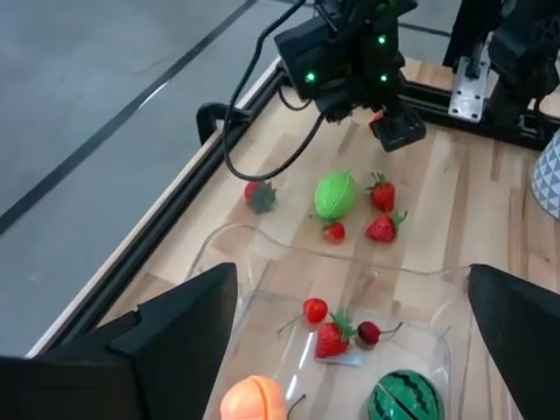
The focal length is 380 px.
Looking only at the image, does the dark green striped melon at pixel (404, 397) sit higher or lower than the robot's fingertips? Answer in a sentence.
The dark green striped melon at pixel (404, 397) is lower in the image.
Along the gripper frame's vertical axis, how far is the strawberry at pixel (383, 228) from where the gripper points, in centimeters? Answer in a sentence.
The up/down offset of the strawberry at pixel (383, 228) from the tool axis, in gripper coordinates, is 11.1 cm down.
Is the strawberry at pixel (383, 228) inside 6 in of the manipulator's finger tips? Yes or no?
no
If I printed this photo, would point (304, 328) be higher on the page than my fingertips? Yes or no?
No.
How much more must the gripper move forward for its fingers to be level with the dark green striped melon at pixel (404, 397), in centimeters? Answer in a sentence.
The remaining forward travel before the fingers are even with the dark green striped melon at pixel (404, 397) is 13.1 cm.
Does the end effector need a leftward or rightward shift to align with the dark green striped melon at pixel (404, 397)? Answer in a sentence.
Relative to my fingers, the dark green striped melon at pixel (404, 397) is on my right.
